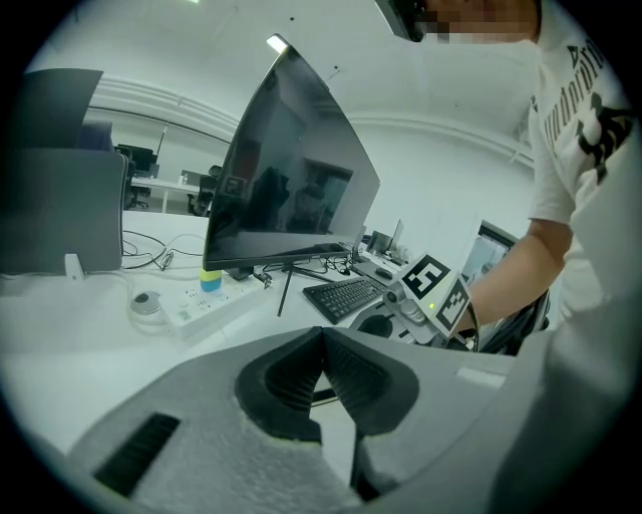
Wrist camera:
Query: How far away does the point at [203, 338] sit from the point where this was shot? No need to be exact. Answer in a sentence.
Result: The point at [203, 338] is at a depth of 19 cm.
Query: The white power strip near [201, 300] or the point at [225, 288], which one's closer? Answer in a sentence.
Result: Looking at the point at [225, 288] and the white power strip near [201, 300], what sits nearer the lens is the white power strip near [201, 300].
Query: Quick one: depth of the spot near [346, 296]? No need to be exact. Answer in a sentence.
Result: The distance between the camera and the spot near [346, 296] comes out to 48 cm.
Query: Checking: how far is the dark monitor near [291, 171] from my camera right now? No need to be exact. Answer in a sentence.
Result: The dark monitor near [291, 171] appears at a camera distance of 24 cm.
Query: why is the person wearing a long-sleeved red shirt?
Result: they're actually wearing a white short-sleeved shirt with black print on it.
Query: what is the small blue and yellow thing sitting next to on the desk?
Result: the white power strip
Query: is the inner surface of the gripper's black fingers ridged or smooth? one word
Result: ridged
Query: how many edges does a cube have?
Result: a cube has 12 edges.
